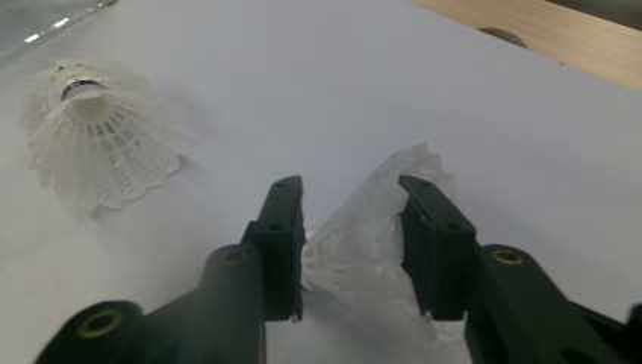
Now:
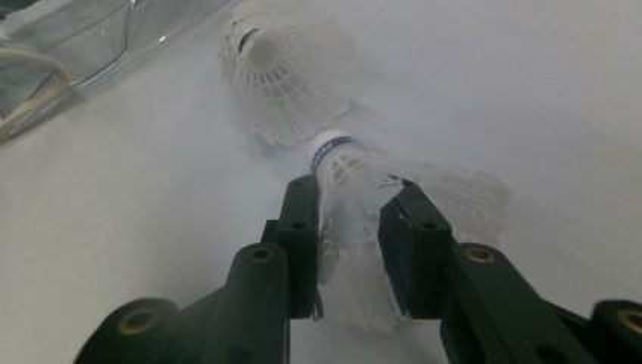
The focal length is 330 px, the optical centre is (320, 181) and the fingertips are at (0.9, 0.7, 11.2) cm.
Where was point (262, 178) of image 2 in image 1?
[87, 243]
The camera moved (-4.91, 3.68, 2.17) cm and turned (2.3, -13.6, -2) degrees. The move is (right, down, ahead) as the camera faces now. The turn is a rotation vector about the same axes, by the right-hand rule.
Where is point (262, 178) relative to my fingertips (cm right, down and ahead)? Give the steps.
In image 1: (87, 243)
Lens distortion: small
Without the rotation = (87, 243) rotated by (-2.3, 13.6, 2) degrees = (186, 242)
Disparity in x = 186 - 262 = -76 px
Pixels from centre = 186 - 320 = -134 px
Depth = (focal length * move right - pixels from centre * move ahead) / disparity = (330 * (-4.91) - (-134) * 2.17) / (-76) = (-1620.3 - (-290.78)) / (-76) = -1329.52 / (-76) = 17.5 cm
Right of the camera = (x - centre x) * depth / focal length = (262 - 320) * 17.5 / 330 = -3.1 cm
Down from the camera = (y - centre y) * depth / focal length = (178 - 181) * 17.5 / 330 = -0.2 cm
Offset = (right, down, depth) - fingertips = (-3.1, -0.2, 17.5) - (0.9, 0.7, 11.2) = (-4.0, -0.9, 6.3) cm
Between the fingers? no
